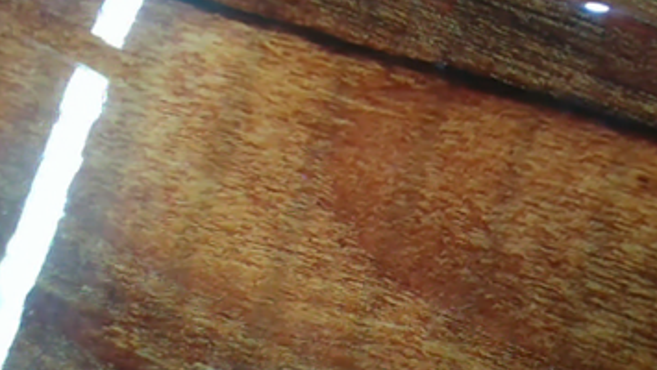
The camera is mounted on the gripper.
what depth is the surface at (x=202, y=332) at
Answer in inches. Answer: 13.8 inches, roughly.
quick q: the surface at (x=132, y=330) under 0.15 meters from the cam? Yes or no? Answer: No.
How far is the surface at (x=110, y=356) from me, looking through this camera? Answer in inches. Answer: It's 14.0 inches away.
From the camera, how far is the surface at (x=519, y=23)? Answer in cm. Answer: The depth is 34.1 centimeters.
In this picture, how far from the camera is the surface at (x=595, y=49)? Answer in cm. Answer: Its depth is about 33.4 centimeters.
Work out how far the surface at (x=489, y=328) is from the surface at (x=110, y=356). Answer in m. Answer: Looks like 0.156 meters.
